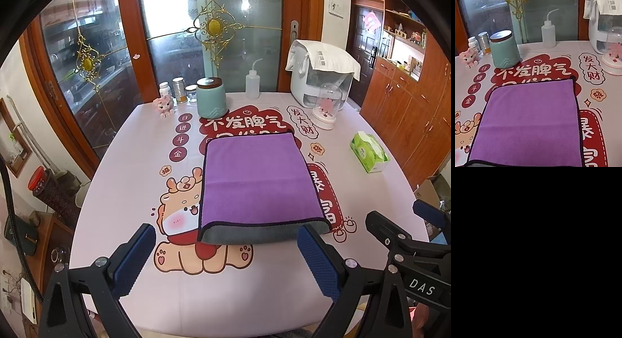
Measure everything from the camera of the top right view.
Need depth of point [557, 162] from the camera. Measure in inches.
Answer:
roughly 13.0 in
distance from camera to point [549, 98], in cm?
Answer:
roughly 49.0 cm
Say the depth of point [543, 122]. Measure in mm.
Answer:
roughly 423 mm
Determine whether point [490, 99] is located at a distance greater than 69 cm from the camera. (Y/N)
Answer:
N
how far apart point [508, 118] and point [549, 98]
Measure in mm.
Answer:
roughly 135 mm
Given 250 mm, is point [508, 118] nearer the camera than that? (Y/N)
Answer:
N
